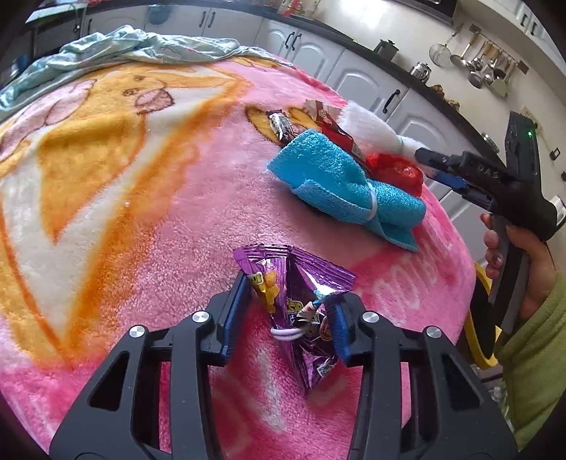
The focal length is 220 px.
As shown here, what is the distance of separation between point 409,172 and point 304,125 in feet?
0.477

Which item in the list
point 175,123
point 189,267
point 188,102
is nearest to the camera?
point 189,267

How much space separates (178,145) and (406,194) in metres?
0.215

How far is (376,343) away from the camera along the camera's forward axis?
0.204 ft

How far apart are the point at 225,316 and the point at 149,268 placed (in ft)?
0.181

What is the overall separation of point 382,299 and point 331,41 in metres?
1.217

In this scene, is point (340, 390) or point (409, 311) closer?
point (340, 390)

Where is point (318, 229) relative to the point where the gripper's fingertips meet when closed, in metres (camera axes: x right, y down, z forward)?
(0.028, -0.032, 0.035)

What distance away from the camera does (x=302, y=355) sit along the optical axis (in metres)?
0.097

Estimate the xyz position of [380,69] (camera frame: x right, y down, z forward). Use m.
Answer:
(0.422, -0.679, 0.696)

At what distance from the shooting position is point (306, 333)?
0.098 metres

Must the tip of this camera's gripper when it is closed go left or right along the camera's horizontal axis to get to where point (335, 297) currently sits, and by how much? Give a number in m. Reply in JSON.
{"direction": "right", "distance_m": 0.024}

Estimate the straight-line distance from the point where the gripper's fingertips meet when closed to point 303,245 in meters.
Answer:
0.032

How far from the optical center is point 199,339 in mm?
67

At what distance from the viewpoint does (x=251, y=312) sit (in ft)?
0.361

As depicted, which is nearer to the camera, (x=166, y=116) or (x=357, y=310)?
(x=357, y=310)

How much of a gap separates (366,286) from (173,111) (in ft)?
0.781

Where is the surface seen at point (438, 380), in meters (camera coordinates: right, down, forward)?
(0.049, 0.049, 0.042)

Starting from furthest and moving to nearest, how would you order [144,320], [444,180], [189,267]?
[444,180], [189,267], [144,320]

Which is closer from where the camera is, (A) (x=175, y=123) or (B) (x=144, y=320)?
(B) (x=144, y=320)

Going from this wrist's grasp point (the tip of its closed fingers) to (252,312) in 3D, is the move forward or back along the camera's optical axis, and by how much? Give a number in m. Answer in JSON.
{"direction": "back", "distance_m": 0.020}

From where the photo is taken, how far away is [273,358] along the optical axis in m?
0.099

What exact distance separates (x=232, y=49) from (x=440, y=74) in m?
1.277

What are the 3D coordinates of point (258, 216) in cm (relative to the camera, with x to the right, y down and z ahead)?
(-1.7, -0.6, 15.0)

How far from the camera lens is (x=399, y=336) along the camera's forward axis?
0.067m

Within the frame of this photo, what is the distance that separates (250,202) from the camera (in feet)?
0.507

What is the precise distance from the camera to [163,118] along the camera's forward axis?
16.9cm
